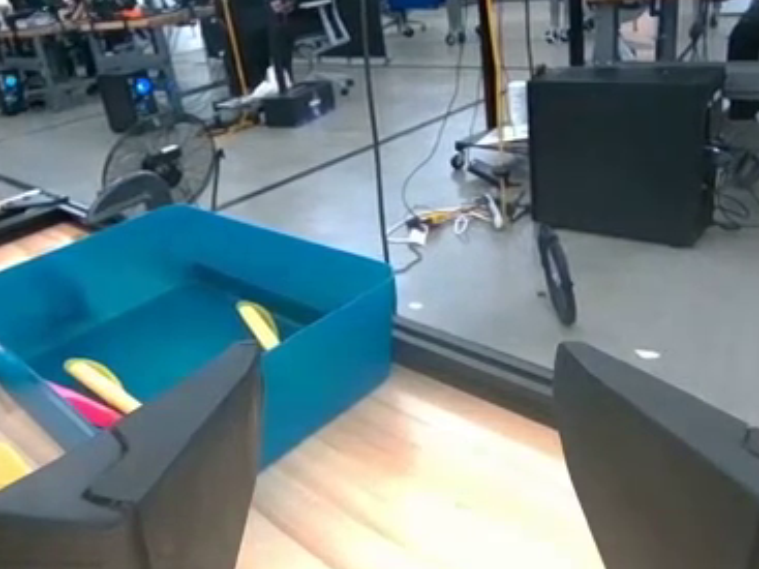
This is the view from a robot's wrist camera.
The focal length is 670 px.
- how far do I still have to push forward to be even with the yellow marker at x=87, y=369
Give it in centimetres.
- Approximately 28.2 cm.
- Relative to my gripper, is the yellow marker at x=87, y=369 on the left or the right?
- Left.
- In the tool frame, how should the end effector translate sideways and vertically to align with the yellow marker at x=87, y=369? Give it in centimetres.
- Left by 17.9 cm; down by 16.2 cm.
